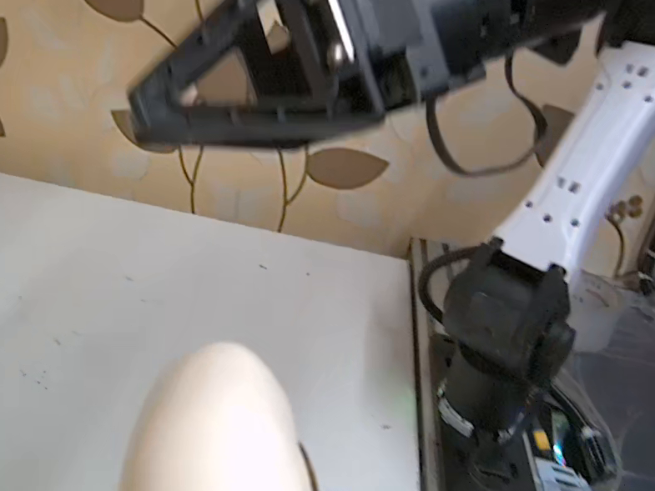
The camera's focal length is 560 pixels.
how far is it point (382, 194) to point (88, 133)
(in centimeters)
44.1 centimeters
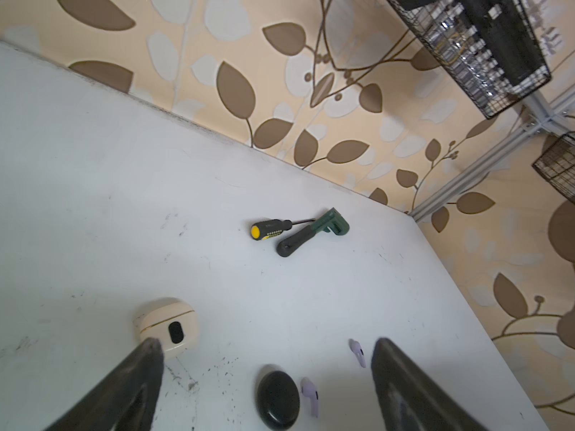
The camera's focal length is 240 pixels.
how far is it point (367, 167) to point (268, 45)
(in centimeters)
42.2 centimeters
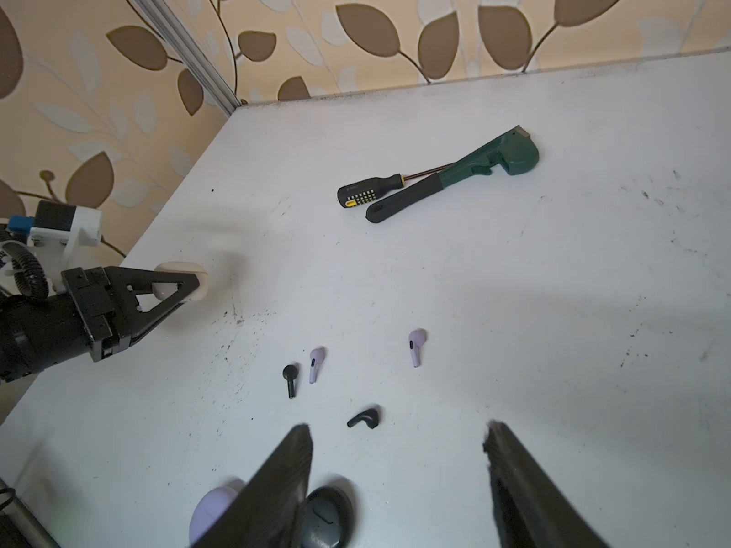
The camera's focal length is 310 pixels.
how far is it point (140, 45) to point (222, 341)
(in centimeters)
60.5 centimeters
